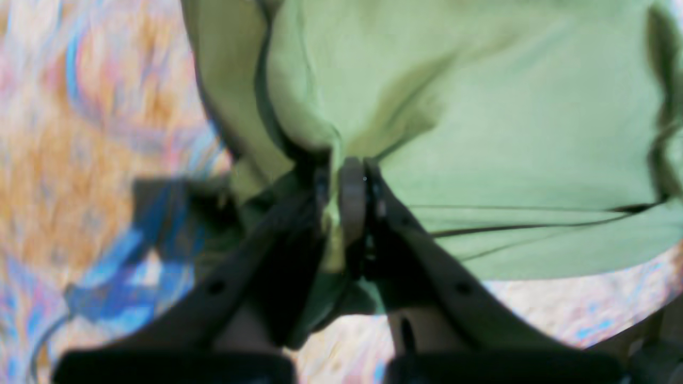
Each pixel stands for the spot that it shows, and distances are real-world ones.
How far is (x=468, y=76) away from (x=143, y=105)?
0.664 feet

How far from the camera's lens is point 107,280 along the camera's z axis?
167mm

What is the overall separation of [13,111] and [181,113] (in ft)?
0.265

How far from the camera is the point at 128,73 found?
16.0 cm

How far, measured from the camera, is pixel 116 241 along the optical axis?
0.166 m

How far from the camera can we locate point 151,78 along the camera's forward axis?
163 mm

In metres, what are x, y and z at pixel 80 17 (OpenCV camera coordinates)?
(-0.142, -0.095, 0.152)

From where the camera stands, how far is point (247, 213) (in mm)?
174

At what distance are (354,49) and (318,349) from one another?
0.206 m

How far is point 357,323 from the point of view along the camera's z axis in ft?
0.715

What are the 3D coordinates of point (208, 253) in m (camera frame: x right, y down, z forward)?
(-0.086, 0.036, 0.180)

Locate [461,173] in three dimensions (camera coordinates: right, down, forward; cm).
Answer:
(8.1, -1.5, 20.4)

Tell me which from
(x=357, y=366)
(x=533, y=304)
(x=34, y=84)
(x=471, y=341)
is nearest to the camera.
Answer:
(x=471, y=341)

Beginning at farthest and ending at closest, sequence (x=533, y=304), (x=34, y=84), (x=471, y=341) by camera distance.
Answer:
1. (x=533, y=304)
2. (x=34, y=84)
3. (x=471, y=341)

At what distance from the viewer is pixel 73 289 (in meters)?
0.163

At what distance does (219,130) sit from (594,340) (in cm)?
41.5

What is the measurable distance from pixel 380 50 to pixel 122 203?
7.01 inches

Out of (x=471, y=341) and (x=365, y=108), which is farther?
(x=365, y=108)

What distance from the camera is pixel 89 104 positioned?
0.513ft

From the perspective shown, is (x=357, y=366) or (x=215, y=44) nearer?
(x=215, y=44)

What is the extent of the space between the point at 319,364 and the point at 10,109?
239mm

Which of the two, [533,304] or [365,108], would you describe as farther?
[533,304]

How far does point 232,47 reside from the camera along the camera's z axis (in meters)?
0.159
